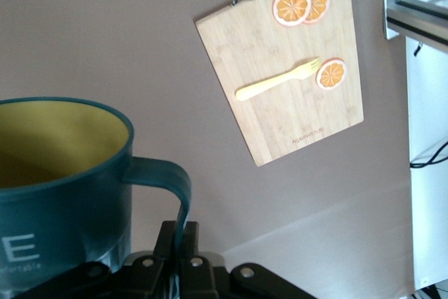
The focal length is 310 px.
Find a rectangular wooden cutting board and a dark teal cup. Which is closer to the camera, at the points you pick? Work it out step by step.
Rectangular wooden cutting board: pixel (251, 49), depth ≈ 49.6 cm
Dark teal cup: pixel (41, 170), depth ≈ 16.6 cm
Compare the depths: 16.6 < 49.6
Closer: dark teal cup
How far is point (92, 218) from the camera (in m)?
0.106
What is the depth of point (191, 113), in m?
0.567
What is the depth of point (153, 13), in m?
0.455
